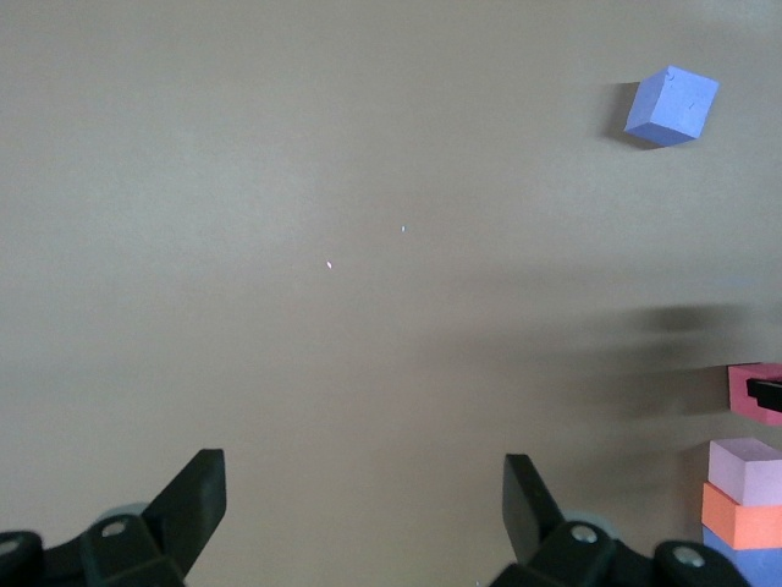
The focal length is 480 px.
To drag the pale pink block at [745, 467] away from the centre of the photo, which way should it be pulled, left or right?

Right

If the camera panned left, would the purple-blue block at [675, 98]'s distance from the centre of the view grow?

Yes

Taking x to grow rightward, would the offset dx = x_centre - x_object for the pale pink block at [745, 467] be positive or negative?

Negative

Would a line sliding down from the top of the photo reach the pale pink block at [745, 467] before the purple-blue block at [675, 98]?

No

